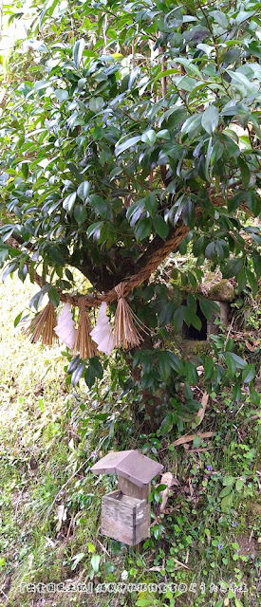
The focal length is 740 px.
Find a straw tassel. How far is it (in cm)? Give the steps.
Position in the image: (125, 322)
Opposite edges: (120, 284), (130, 347)
Span in the image = √((130 − 120)² + (347 − 284)²) = 64 px
Physical span ≈ 29.4 cm
Distance = focal length × physical span / span in the image = 740 × 29.4 / 64 = 339.9 cm
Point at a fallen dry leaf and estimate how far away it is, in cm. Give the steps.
Position in the image: (166, 491)
Opposite edges: (161, 511), (170, 472)
Span in the image = √((170 − 161)² + (511 − 472)²) = 40 px
Physical span ≈ 21.7 cm
Distance = focal length × physical span / span in the image = 740 × 21.7 / 40 = 401.4 cm
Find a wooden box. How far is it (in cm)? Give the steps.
Position in the image: (125, 518)
Opposite edges: (104, 495), (144, 539)
Span in the image = √((144 − 104)² + (539 − 495)²) = 59 px
Physical span ≈ 27.9 cm
Distance = focal length × physical span / span in the image = 740 × 27.9 / 59 = 349.9 cm
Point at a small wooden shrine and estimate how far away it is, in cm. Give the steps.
Position in the image: (127, 495)
Opposite edges: (126, 543), (130, 450)
Span in the image = √((130 − 126)² + (543 − 450)²) = 93 px
Physical span ≈ 44.4 cm
Distance = focal length × physical span / span in the image = 740 × 44.4 / 93 = 353.3 cm
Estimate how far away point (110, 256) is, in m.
3.727
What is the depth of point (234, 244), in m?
3.410
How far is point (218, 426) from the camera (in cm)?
424.6
